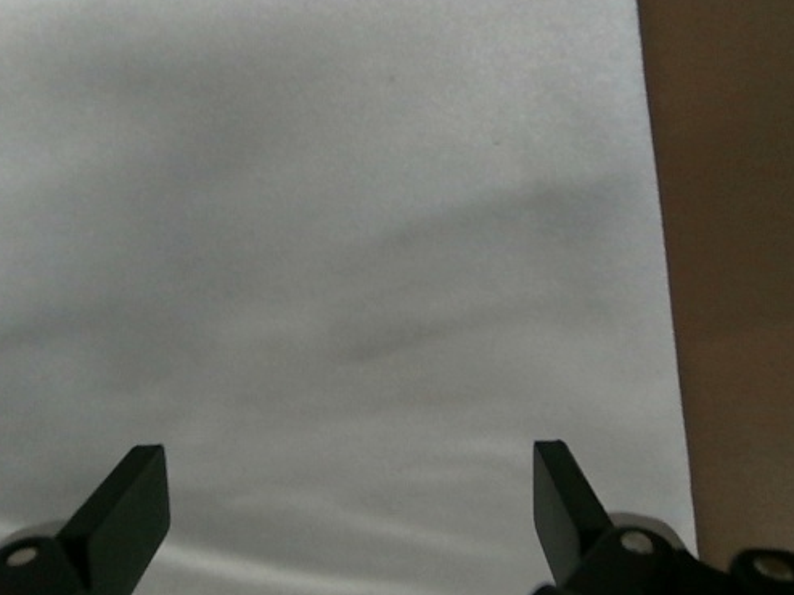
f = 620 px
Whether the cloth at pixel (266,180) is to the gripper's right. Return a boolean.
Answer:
False
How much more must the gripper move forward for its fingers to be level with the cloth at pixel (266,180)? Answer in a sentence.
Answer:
Along the tool axis, the cloth at pixel (266,180) sits beyond the tool tip by 0.021 m.
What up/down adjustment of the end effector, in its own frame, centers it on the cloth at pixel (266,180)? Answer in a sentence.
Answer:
The gripper's vertical error to the cloth at pixel (266,180), expressed in its own frame, is 0.070 m up.
